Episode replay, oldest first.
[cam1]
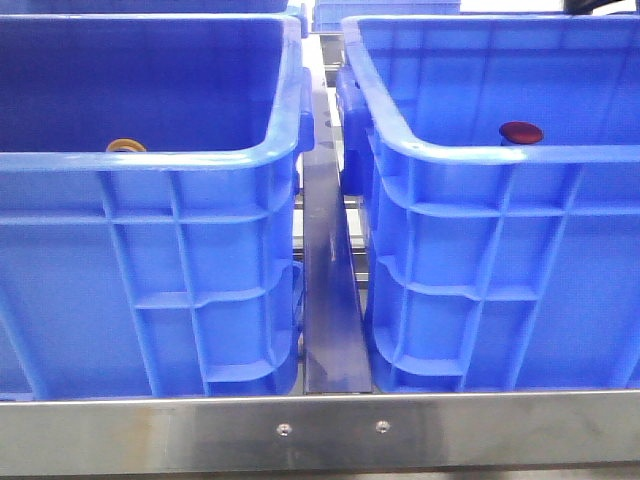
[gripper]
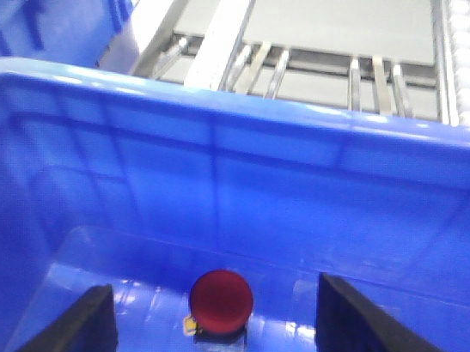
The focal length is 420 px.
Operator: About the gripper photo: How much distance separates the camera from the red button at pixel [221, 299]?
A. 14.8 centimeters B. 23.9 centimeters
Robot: B. 23.9 centimeters
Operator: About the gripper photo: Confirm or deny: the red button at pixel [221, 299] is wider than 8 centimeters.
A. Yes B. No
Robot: B. No
